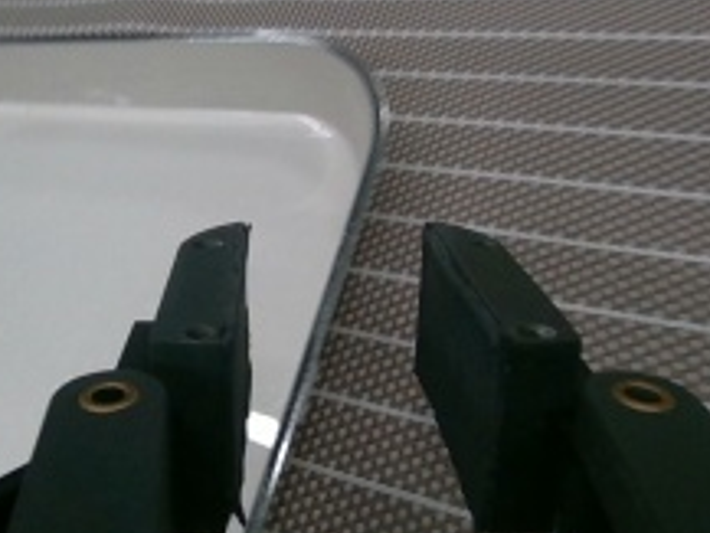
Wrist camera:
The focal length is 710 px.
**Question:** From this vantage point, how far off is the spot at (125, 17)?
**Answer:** 20.3 centimeters

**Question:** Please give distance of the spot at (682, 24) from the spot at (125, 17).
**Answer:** 14.6 centimeters

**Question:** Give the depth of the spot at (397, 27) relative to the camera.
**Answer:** 17.1 centimeters

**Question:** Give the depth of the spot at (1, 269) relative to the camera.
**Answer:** 16.6 centimeters

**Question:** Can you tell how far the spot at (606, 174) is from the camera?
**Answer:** 13.8 centimeters

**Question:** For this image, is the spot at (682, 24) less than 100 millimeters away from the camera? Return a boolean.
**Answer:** false

